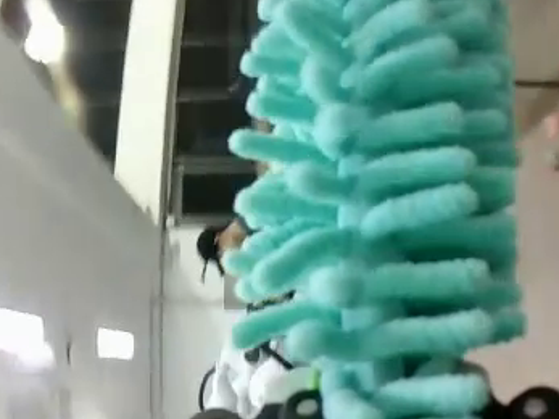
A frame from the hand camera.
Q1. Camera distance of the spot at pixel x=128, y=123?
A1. About 581.3 cm

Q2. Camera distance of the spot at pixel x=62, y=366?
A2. About 335.4 cm

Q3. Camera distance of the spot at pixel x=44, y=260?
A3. About 324.7 cm

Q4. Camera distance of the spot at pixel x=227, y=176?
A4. About 580.2 cm

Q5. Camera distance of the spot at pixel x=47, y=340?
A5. About 319.6 cm

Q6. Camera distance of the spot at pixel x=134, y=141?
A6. About 580.0 cm

